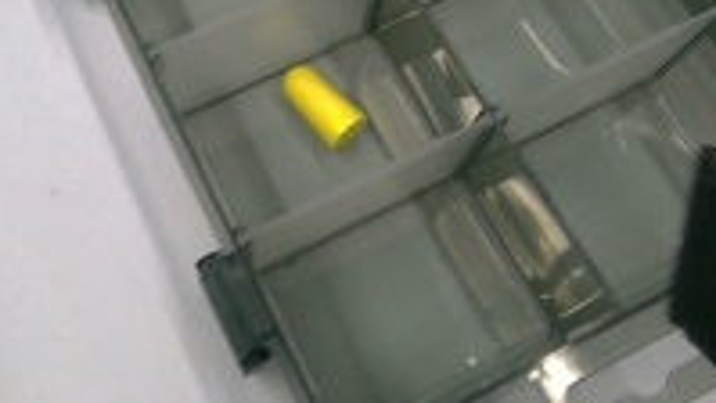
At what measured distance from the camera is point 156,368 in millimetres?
195

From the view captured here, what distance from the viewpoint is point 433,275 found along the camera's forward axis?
0.208 metres

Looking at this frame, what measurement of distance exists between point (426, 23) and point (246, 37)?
0.142 ft

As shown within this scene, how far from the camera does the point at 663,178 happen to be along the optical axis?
221 millimetres

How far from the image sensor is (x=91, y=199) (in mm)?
203

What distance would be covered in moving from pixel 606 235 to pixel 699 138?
39 millimetres

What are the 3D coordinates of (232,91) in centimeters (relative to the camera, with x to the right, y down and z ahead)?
(-3.5, -3.0, 21.2)

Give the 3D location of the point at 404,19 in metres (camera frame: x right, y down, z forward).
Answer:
(0.011, -0.045, 0.194)

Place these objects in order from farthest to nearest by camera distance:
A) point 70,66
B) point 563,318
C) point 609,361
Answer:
point 70,66, point 563,318, point 609,361

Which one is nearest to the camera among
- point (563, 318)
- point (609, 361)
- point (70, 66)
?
point (609, 361)

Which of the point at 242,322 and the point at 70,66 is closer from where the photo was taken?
the point at 242,322

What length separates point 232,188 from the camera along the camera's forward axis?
20.8 centimetres

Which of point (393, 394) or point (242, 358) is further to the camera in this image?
point (393, 394)

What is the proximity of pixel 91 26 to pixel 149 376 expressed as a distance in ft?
0.328

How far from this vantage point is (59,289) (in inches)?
7.74

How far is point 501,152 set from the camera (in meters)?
0.182

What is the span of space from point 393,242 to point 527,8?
0.265 feet

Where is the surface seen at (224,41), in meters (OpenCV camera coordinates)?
(-0.032, -0.039, 0.184)

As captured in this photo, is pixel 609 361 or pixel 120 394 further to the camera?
pixel 120 394

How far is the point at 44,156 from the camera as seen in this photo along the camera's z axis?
0.205m

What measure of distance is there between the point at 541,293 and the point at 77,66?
137 millimetres

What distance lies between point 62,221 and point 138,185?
0.022 m

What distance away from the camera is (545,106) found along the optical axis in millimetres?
191
